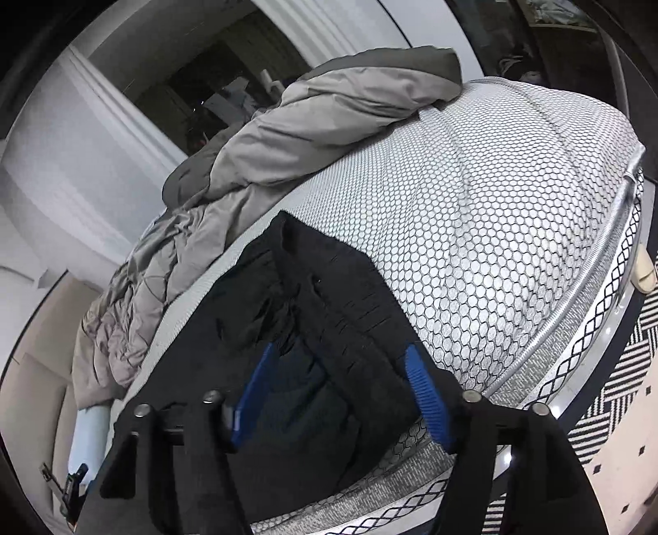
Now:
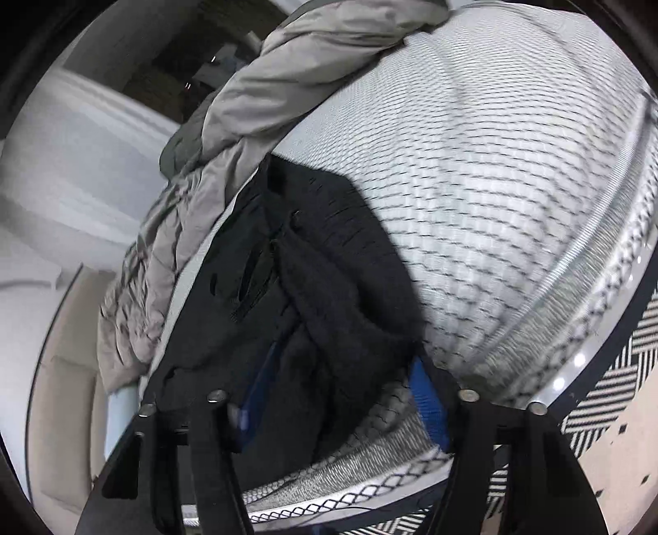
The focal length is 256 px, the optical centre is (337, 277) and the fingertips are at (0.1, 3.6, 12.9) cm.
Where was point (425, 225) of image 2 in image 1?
[432, 310]
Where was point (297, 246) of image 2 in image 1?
[320, 313]
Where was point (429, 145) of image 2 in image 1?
[438, 237]
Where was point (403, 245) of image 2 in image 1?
[413, 324]
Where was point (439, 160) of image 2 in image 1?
[446, 253]
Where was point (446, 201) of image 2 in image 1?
[451, 292]
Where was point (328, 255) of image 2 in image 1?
[351, 326]
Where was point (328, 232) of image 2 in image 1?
[348, 304]
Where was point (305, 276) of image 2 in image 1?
[330, 341]
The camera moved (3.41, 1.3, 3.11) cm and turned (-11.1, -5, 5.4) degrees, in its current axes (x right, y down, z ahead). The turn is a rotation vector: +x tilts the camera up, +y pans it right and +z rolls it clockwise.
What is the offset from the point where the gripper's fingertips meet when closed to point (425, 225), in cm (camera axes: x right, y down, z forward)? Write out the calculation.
In image 1: (432, 310)
Lens distortion: small
With the camera's turn undone = (432, 310) rotated by (11.1, 5, -5.4) degrees = (458, 250)
Disparity in x = 458 - 425 = 33 px
Pixels from centre = 458 - 337 = 121 px
Depth = (focal length * move right - pixels from centre * move ahead) / disparity = (256 * 3.41 - 121 * 3.11) / 33 = (872.96 - 376.31) / 33 = 496.65 / 33 = 15.0 cm
Right of the camera ~ 5.5 cm
Down from the camera ~ -3.2 cm
From the fingertips = (right, down, depth) - fingertips = (5.5, -3.2, 15.0) - (0.1, 3.6, 12.9) = (5.4, -6.8, 2.1) cm
Between the fingers? no
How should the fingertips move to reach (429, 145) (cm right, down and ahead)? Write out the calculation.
In image 1: (438, 237)
Lens distortion: too large to triangulate
Depth by eye ~ 16.4 cm
Right of the camera ~ 6.8 cm
Down from the camera ~ -9.9 cm
From the fingertips = (right, down, depth) - fingertips = (6.8, -9.9, 16.4) - (0.1, 3.6, 12.9) = (6.7, -13.5, 3.5) cm
Between the fingers? no
